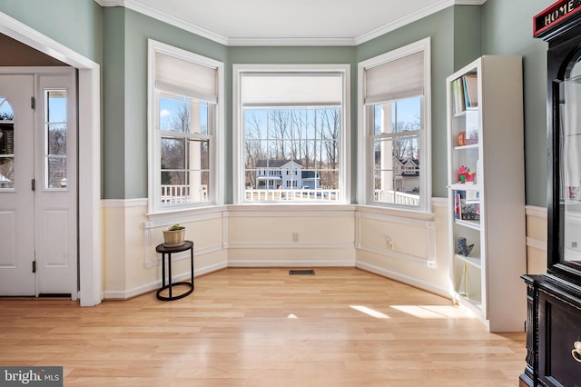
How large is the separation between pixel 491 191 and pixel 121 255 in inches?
131

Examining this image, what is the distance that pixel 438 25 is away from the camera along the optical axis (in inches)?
119

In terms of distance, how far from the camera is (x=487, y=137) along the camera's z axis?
2.32m

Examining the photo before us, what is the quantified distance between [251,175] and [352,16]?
216cm

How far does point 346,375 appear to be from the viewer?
1816 mm

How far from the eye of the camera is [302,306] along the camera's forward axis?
2.78 metres

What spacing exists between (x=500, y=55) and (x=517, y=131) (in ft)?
2.01

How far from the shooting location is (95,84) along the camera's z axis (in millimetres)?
2824

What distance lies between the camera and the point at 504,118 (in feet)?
7.64

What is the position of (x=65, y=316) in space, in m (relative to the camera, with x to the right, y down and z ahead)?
(-1.95, 1.07, 2.61)

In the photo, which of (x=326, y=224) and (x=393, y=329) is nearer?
(x=393, y=329)

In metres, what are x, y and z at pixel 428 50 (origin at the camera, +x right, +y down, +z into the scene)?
(1.42, -1.46, 3.08)

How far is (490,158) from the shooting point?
2330 mm

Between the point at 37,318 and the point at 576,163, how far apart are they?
3.94 m

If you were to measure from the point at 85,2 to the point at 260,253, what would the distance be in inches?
123

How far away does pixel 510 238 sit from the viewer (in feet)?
7.64

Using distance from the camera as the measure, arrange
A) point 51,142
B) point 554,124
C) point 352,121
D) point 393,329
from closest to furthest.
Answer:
1. point 554,124
2. point 393,329
3. point 51,142
4. point 352,121

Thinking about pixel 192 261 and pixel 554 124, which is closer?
pixel 554 124

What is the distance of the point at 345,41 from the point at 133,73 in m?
2.46

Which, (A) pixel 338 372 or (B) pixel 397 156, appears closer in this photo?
(A) pixel 338 372

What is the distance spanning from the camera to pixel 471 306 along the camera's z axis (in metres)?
2.57

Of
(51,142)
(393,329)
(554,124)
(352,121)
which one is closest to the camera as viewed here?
(554,124)

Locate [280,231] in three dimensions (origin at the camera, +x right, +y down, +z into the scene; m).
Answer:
(-0.13, 0.49, 3.89)
